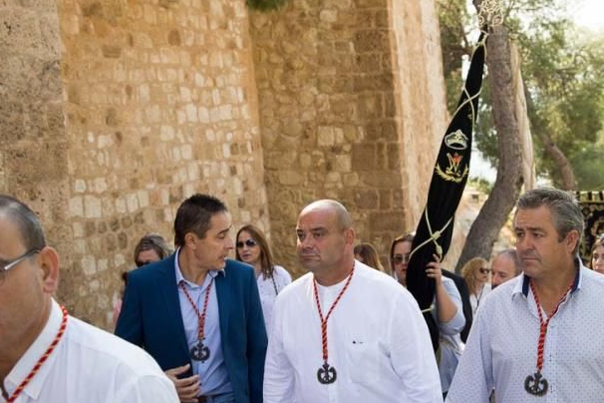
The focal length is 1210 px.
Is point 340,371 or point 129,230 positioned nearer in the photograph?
point 340,371

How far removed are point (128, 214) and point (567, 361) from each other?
7.96m

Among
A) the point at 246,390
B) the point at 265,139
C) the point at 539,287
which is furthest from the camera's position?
the point at 265,139

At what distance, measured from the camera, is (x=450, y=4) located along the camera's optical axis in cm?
2487

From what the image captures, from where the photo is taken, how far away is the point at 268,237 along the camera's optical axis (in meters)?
15.0

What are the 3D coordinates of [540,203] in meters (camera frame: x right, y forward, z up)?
(0.86, 4.37, -0.01)

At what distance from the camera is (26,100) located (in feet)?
20.7

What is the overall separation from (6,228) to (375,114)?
12.3 metres

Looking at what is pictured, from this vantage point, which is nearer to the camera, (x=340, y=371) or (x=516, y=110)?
(x=340, y=371)

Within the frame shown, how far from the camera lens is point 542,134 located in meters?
28.8

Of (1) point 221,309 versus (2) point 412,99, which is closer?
(1) point 221,309

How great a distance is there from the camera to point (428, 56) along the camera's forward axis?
1744 centimetres

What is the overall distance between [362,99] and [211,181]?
89.2 inches

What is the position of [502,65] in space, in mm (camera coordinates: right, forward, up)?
(2265, 13687, 1534)

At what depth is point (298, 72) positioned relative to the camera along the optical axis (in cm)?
1475

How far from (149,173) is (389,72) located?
372cm

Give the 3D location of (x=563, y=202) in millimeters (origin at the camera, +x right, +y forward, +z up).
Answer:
(955, 4404, -5)

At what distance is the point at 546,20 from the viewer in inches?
1103

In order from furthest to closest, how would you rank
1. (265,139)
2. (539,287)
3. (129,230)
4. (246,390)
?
(265,139), (129,230), (246,390), (539,287)

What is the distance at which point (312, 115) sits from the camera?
580 inches

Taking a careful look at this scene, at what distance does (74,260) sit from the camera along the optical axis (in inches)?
259

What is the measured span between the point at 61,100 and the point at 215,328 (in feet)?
5.85

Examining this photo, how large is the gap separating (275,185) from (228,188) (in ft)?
3.32
